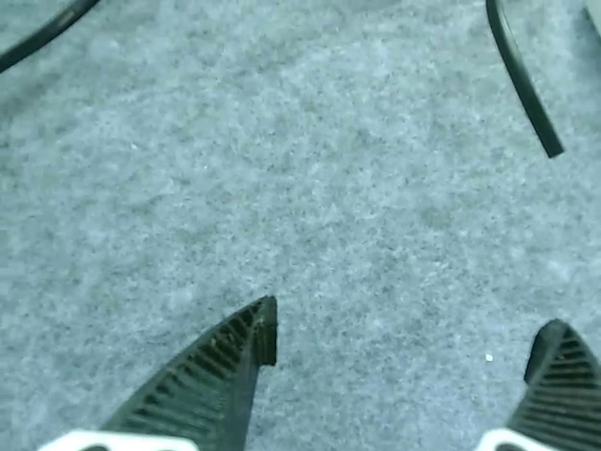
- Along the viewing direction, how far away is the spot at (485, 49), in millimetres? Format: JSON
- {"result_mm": 169}
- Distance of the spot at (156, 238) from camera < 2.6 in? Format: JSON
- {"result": false}
